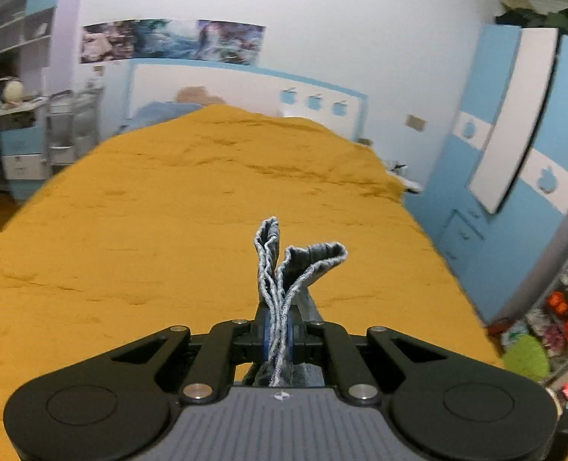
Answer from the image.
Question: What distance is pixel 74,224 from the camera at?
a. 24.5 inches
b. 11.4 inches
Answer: a

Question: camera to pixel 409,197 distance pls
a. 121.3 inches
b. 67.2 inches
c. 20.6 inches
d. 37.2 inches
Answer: b

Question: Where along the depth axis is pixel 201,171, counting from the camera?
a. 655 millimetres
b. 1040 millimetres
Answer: b

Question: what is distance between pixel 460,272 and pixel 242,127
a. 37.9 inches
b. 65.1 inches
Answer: b

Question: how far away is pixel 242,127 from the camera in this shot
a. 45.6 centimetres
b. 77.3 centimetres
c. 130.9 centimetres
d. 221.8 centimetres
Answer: c

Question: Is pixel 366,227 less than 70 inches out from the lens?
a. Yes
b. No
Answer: a

